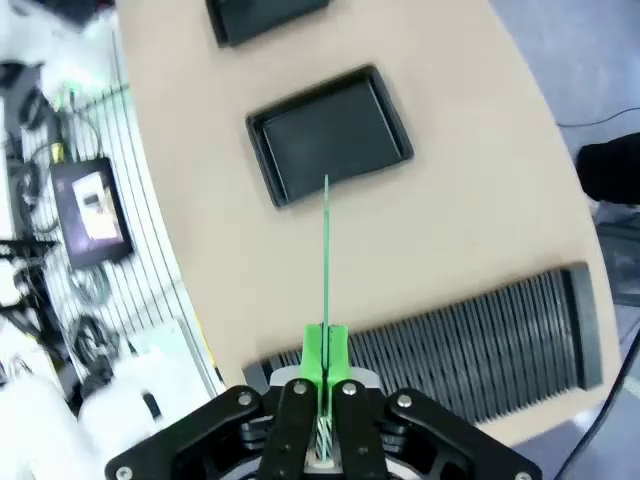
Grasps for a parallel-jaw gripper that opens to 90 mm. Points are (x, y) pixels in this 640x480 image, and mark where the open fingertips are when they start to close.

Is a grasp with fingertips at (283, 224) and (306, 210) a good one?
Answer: No

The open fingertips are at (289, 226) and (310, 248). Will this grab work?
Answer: No

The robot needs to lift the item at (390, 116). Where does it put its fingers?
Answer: [[297, 89], [311, 114]]

